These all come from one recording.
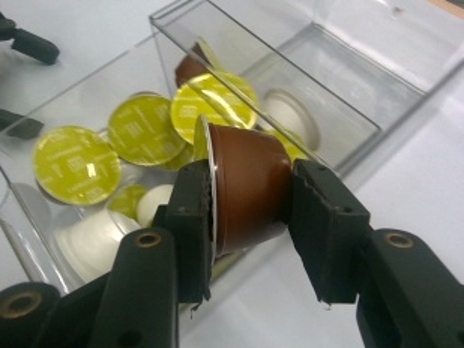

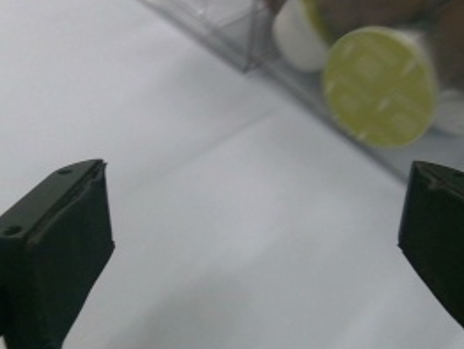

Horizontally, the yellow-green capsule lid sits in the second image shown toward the right.
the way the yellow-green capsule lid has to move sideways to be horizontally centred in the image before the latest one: right.
